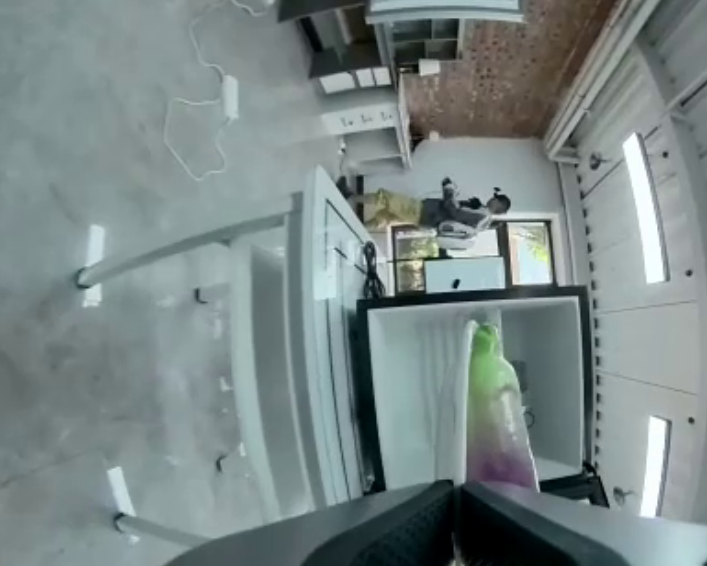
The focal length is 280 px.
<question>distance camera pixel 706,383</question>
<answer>2.4 feet</answer>
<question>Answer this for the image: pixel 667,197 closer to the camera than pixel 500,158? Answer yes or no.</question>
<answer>yes</answer>
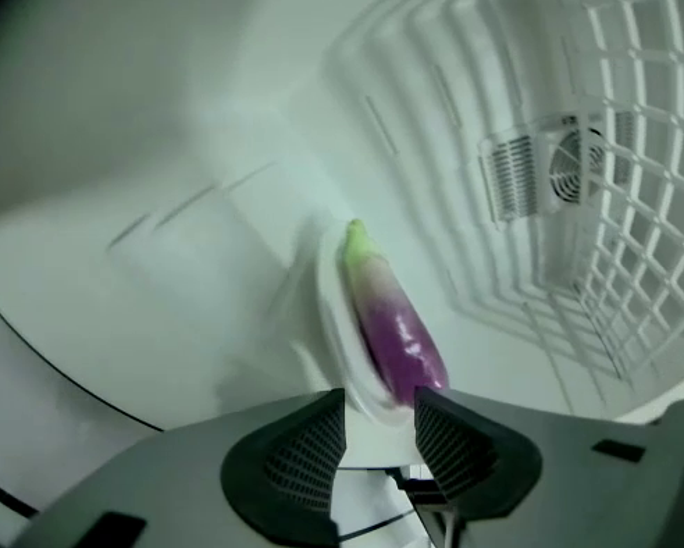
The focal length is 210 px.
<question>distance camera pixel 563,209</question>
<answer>0.5 feet</answer>
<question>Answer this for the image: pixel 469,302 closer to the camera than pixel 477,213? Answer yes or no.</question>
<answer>no</answer>
